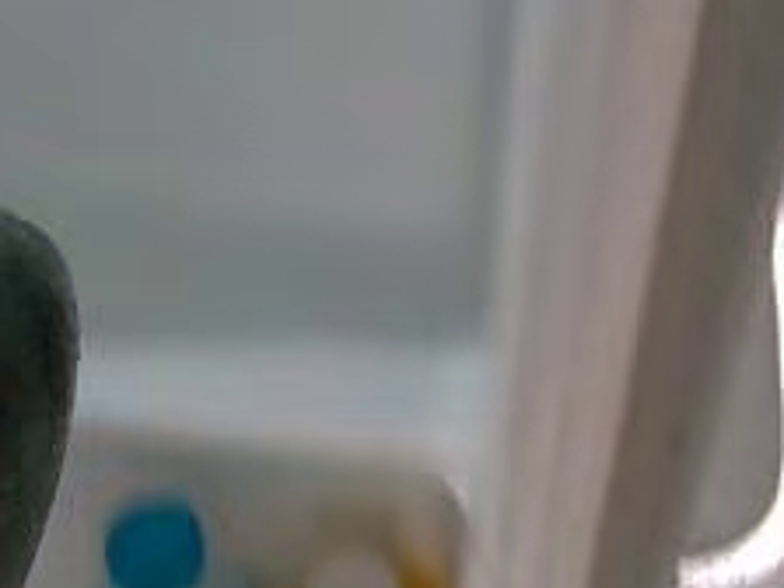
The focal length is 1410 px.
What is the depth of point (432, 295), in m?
0.309
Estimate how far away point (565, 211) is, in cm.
23.7
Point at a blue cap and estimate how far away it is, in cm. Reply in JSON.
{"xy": [152, 554], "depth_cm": 43.1}
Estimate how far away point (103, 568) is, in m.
0.473
